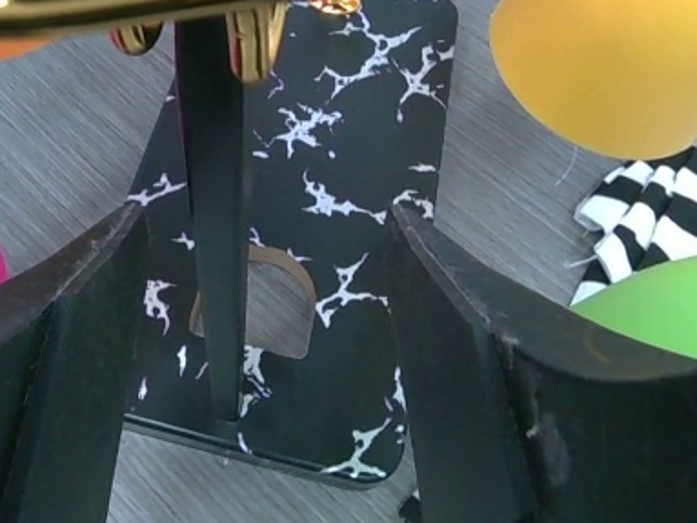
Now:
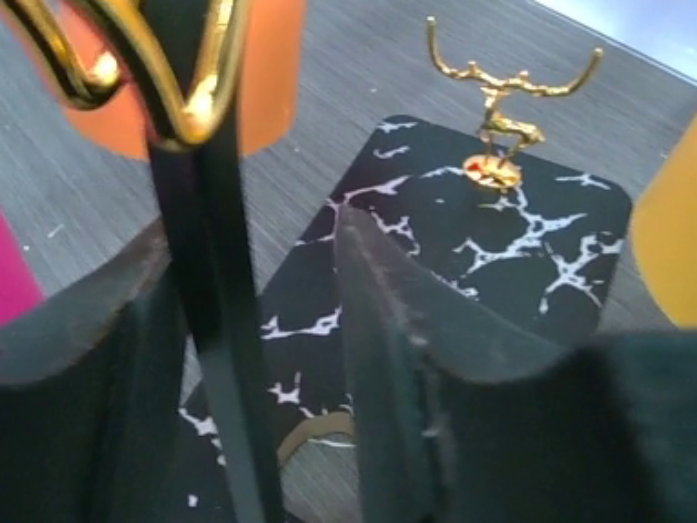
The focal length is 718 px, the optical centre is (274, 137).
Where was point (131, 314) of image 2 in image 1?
on the gripper
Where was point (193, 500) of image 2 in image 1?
hidden
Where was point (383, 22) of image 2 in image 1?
out of view
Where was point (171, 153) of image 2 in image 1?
moved
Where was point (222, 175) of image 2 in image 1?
moved
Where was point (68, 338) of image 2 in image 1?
on the gripper
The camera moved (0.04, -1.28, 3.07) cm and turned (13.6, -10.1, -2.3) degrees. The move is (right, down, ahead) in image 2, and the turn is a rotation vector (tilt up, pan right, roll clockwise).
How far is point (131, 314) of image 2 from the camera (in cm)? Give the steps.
Match in image 1: it moves with the camera, so can't triangulate
Depth ≈ 9.0 cm
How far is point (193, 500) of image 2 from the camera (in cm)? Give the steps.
Match in image 1: hidden, so can't triangulate
Depth ≈ 27.1 cm
